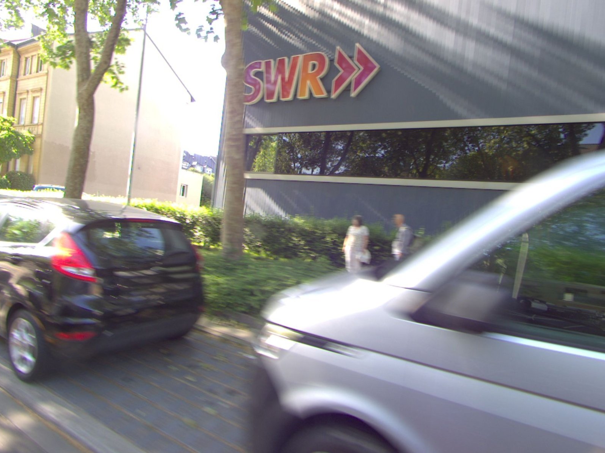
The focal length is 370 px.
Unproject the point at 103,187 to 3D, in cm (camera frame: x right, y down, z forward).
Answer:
(-1625, -304, 3035)

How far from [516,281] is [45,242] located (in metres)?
3.41

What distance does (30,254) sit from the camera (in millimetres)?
3073

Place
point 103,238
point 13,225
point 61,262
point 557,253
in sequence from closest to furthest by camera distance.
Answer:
point 557,253
point 61,262
point 13,225
point 103,238

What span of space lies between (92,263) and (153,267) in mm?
504

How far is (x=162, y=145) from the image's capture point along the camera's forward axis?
3493 centimetres

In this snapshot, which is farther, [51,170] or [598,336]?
[51,170]

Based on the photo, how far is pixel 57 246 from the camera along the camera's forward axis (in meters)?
3.02

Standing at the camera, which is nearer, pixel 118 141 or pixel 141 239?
pixel 141 239

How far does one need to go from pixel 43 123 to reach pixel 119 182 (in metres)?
6.71

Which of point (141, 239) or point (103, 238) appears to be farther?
point (103, 238)

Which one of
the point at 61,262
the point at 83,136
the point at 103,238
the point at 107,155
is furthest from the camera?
the point at 107,155

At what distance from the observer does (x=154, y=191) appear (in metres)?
34.6

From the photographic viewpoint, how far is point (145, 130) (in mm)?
33271

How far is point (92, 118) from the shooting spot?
9.44 meters

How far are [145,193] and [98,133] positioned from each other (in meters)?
6.25

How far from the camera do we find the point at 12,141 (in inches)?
1012

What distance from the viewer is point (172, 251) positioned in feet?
12.0

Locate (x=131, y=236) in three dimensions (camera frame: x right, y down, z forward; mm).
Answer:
(-1537, 85, 3325)

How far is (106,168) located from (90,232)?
102 feet

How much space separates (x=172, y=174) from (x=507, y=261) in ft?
123

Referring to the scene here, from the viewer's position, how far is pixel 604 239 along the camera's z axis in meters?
1.20

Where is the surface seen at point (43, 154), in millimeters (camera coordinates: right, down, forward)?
(-18363, -4919, 26388)
